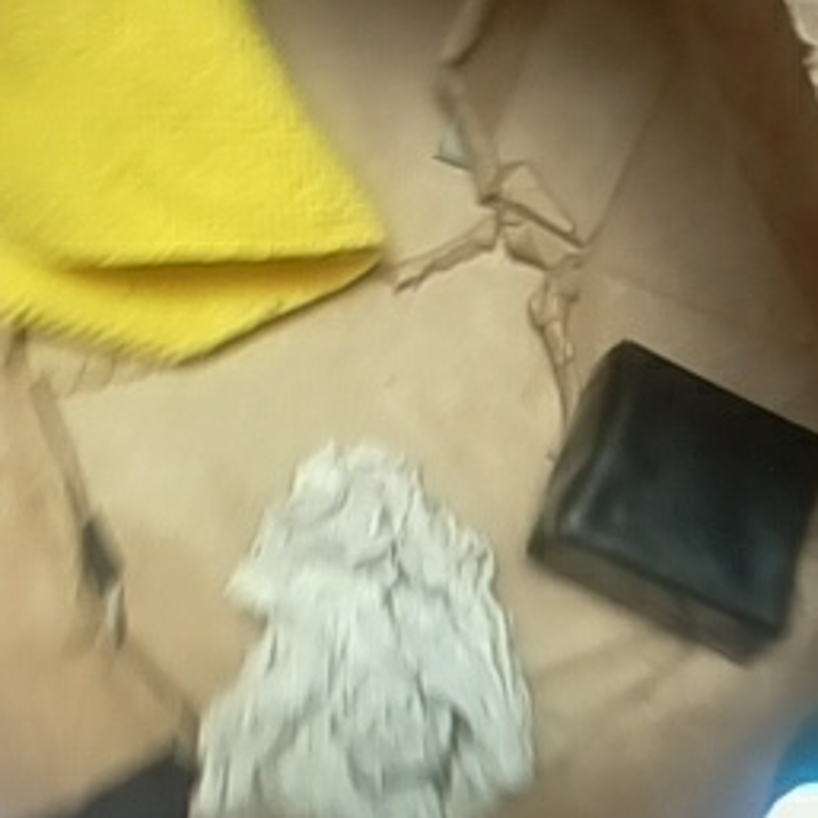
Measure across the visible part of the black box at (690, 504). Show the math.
Real size ≈ 4.8 cm
Endpoints: (564, 443), (798, 558)
Size in the image = √((798 − 564)² + (558 − 443)²) = 261 px
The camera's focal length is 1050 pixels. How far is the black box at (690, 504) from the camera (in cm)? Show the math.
Depth = focal length × real size ÷ size in the image = 1050 × 4.8 ÷ 261 = 19.3 cm
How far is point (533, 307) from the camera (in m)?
0.228
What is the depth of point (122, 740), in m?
0.215
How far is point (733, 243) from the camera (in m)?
0.224
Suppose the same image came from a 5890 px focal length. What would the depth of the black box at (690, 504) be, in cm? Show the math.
Depth = focal length × real size ÷ size in the image = 5890 × 4.8 ÷ 261 = 108.3 cm
